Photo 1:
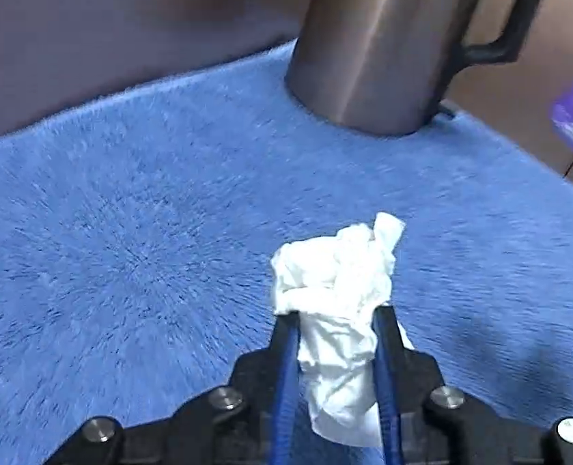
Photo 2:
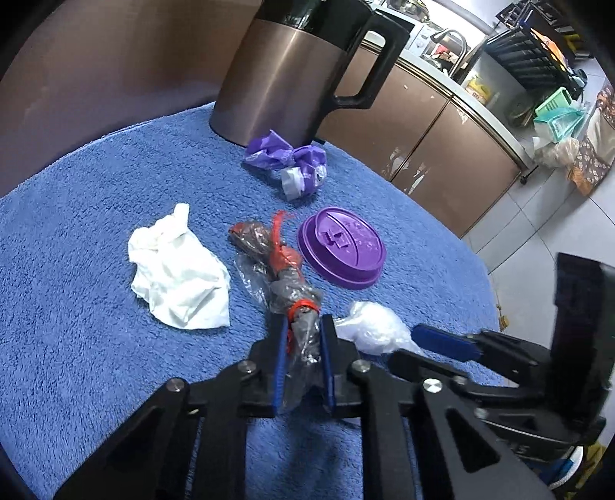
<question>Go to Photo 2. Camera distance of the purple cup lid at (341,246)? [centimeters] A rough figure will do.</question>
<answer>The depth of the purple cup lid at (341,246) is 19 cm.</answer>
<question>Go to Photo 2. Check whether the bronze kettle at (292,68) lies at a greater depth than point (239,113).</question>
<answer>No</answer>
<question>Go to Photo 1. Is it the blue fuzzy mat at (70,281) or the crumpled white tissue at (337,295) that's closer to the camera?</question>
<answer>Looking at the blue fuzzy mat at (70,281) and the crumpled white tissue at (337,295), the camera sits closer to the crumpled white tissue.</answer>
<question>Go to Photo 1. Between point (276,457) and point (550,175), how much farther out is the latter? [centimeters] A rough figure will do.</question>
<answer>Depth-wise, point (550,175) exceeds point (276,457) by 32 cm.</answer>
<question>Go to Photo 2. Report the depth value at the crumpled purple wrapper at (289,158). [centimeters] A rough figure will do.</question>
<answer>Measured from the camera, the crumpled purple wrapper at (289,158) is 21 cm away.</answer>
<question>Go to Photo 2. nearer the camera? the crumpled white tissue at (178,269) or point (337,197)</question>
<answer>Looking at the crumpled white tissue at (178,269) and point (337,197), the camera sits closer to the crumpled white tissue at (178,269).</answer>
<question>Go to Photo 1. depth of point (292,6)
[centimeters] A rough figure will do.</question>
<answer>The distance between the lens and point (292,6) is 45 cm.</answer>
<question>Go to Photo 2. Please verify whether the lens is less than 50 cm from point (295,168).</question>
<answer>Yes</answer>
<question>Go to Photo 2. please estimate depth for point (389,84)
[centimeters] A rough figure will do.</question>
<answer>Point (389,84) appears at a camera distance of 70 cm.</answer>
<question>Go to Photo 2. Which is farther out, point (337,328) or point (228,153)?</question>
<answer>Of point (337,328) and point (228,153), the one farther from the camera is point (228,153).</answer>
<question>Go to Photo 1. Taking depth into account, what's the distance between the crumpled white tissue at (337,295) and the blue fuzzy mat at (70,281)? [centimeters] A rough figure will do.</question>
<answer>The direct distance between the crumpled white tissue at (337,295) and the blue fuzzy mat at (70,281) works out to 16 cm.</answer>
